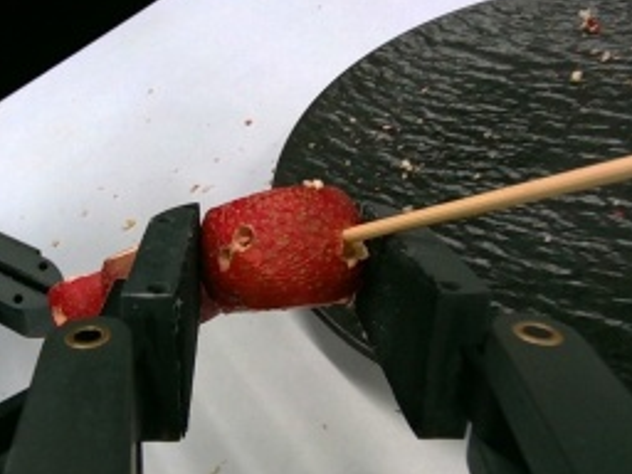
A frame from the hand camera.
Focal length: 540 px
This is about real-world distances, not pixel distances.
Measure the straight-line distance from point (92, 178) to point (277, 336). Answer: 0.189 metres
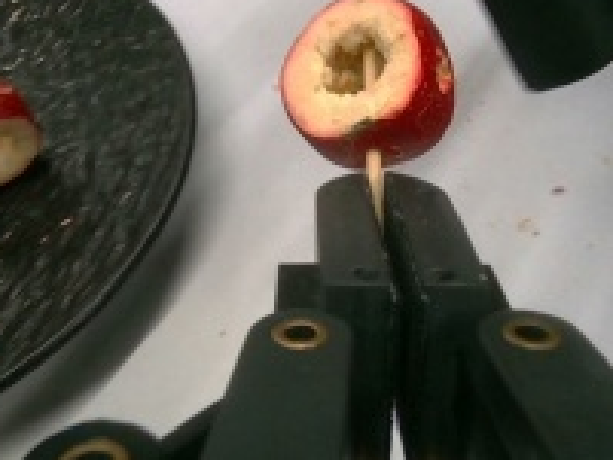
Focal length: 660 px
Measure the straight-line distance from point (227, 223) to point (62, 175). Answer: 0.052 metres
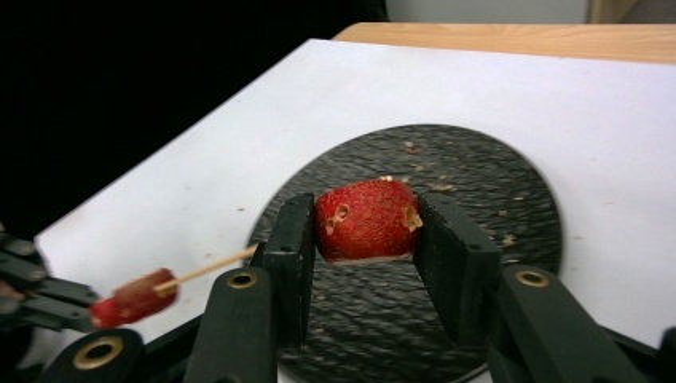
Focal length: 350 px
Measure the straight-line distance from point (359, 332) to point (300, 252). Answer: 0.138 metres
